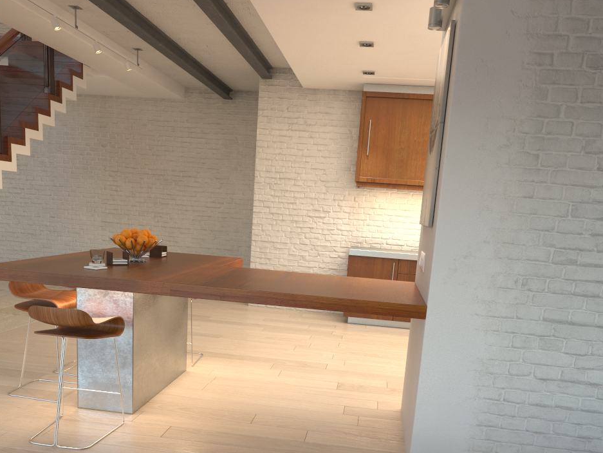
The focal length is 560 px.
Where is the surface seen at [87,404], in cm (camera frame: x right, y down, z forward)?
(-138, 113, 347)

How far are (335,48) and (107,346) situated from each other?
348cm

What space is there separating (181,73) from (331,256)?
10.8ft

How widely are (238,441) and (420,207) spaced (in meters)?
4.75

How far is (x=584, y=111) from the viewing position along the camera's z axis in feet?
8.97

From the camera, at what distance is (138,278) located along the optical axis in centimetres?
313

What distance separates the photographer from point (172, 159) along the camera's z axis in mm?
9259

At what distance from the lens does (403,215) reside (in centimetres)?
726

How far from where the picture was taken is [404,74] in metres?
6.30

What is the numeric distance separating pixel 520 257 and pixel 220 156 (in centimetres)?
690

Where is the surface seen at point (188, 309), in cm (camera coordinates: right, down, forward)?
(-142, 104, 702)

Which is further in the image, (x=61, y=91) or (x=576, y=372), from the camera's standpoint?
(x=61, y=91)

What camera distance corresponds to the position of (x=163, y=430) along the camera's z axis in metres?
3.22

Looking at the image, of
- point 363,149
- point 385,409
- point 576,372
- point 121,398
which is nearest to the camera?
point 576,372

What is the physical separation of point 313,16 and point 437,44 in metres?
1.19

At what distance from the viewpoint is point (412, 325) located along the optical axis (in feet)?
11.8

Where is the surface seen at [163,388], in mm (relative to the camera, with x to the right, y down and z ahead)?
(-1007, 1168, 3947)

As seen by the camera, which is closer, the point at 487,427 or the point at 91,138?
the point at 487,427

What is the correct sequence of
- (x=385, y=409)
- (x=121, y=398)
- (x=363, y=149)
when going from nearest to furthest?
1. (x=121, y=398)
2. (x=385, y=409)
3. (x=363, y=149)

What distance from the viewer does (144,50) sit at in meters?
7.11

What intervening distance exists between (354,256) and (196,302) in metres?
2.31

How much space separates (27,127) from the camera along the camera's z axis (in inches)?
254

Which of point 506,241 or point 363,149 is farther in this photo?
point 363,149
